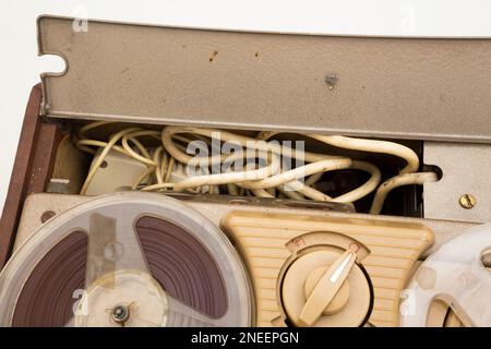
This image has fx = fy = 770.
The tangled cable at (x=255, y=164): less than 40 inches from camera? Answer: Yes
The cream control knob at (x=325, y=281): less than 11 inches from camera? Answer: No
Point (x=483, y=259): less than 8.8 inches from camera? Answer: No
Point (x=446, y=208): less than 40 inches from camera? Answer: Yes
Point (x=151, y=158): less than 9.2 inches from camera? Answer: No
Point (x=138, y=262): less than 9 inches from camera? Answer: No
